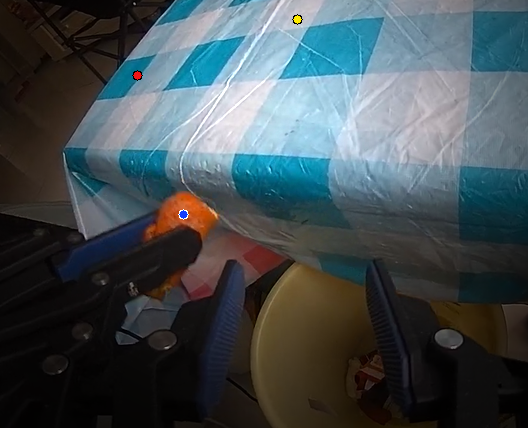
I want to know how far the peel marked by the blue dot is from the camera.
0.156 m
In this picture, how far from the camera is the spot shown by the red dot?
0.313 m
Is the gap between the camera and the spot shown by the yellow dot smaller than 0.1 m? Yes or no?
no
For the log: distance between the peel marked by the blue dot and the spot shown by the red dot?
0.219 m
